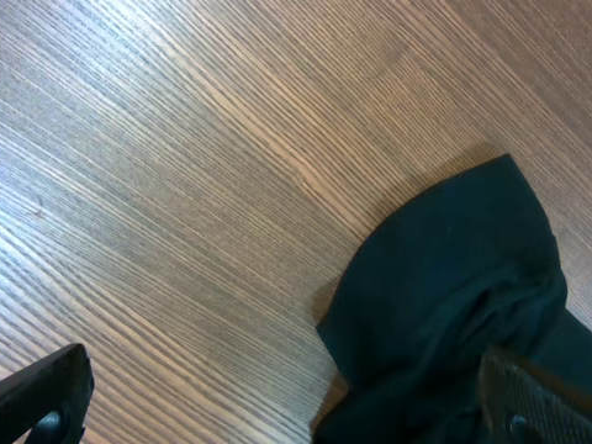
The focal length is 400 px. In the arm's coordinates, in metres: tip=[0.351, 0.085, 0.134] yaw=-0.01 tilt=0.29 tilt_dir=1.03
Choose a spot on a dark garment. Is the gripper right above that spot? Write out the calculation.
Dark garment: at (453, 287)
Spot straight below the gripper: (250, 228)
Gap right in the picture ≈ 0.127 m
Gap up in the picture ≈ -0.040 m
Picture right, in the arm's axes = (cos(yaw), sin(yaw)) = (cos(-0.01), sin(-0.01)) = (1.000, -0.010)
Picture up, in the arm's axes = (-sin(yaw), cos(yaw)) = (0.010, 1.000)
Move = gap right × picture right + gap up × picture up = 0.127 × (1.000, -0.010) + (-0.040) × (0.010, 1.000) = (0.127, -0.041) m
Target = tip + move = (0.351, 0.085) + (0.127, -0.041) = (0.478, 0.044) m
Length of the move = √(0.127² + (-0.041)²) = 0.133 m
Lined up (within 0.02 m)? 0.133 ≥ 0.02, so no
